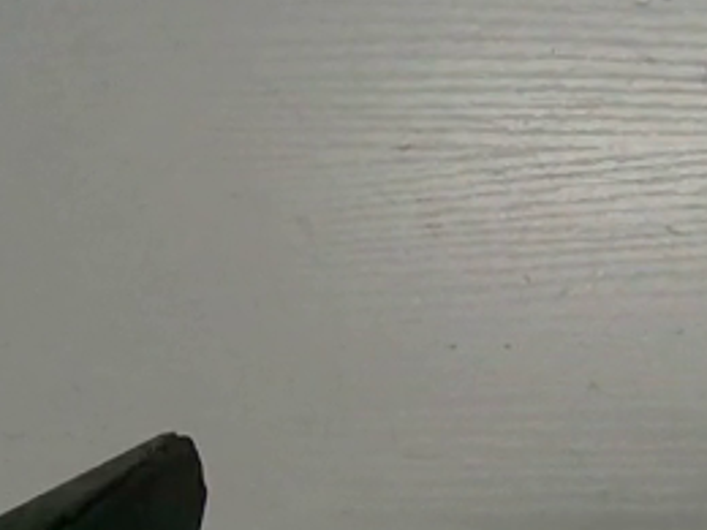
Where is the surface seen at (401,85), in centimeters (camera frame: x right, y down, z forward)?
(1.3, -4.6, 27.9)

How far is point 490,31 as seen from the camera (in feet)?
0.89

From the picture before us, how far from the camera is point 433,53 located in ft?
0.91

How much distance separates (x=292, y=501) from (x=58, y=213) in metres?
0.10

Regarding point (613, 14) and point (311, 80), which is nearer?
point (613, 14)

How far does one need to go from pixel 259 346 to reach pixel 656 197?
110mm

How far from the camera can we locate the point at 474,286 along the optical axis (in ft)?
0.88

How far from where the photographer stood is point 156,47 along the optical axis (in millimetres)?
305

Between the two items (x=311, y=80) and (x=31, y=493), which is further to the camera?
(x=31, y=493)

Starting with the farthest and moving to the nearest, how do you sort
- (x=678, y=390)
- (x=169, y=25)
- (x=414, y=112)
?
1. (x=169, y=25)
2. (x=414, y=112)
3. (x=678, y=390)

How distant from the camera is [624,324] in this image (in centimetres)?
25.4

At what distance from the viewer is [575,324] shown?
0.26 metres

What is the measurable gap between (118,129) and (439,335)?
10.7 cm

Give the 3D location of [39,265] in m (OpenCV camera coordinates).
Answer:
(-0.086, 0.001, 0.314)

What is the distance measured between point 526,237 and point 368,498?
7.8 cm

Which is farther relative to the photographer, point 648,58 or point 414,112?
point 414,112

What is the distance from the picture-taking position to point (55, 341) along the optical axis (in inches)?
12.22

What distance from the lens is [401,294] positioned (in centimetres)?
27.5

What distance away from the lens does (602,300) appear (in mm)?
256

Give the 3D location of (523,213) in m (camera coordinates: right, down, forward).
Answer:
(0.043, -0.013, 0.265)

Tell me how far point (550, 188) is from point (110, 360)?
13.0 cm

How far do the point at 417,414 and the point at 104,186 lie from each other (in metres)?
0.11

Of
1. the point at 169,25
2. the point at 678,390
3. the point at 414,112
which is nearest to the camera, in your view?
the point at 678,390
